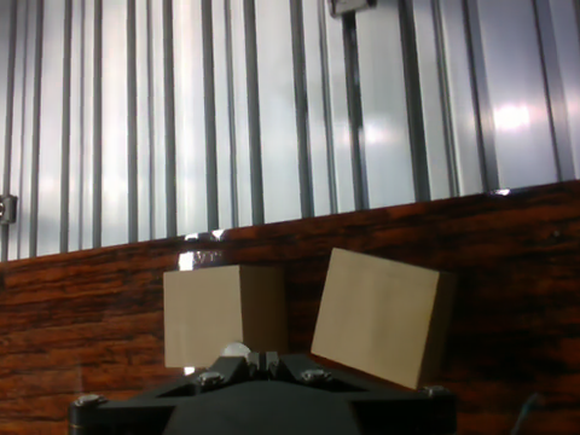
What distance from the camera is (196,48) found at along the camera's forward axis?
0.441 meters

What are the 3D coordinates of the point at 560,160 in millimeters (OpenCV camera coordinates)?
(152, -32, 314)

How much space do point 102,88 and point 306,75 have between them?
19.9cm

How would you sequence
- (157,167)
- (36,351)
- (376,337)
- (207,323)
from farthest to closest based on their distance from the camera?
(36,351)
(157,167)
(207,323)
(376,337)

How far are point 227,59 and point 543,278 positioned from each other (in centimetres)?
27.2

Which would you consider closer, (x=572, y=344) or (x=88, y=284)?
(x=572, y=344)

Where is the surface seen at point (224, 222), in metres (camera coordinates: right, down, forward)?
(-0.050, 0.004, 0.409)

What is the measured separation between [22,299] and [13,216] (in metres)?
0.079

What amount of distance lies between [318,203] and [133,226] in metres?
0.166

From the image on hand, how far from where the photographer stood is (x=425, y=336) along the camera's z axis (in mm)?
277

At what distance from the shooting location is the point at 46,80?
51.7cm

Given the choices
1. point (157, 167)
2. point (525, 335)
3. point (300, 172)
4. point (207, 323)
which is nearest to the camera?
point (525, 335)

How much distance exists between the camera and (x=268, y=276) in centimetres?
35.9

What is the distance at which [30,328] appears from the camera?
0.483 meters

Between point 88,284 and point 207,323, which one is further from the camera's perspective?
point 88,284

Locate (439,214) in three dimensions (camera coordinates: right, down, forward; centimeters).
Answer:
(9.1, -0.2, 33.8)

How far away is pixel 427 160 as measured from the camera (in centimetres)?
34.9

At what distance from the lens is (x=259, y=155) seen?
40.3 cm

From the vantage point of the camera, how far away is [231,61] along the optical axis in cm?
42.5

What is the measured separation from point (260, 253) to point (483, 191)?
0.155 m

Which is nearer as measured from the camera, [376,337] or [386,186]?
[376,337]

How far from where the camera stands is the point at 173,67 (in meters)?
0.450

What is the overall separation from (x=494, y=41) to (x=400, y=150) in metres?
0.085
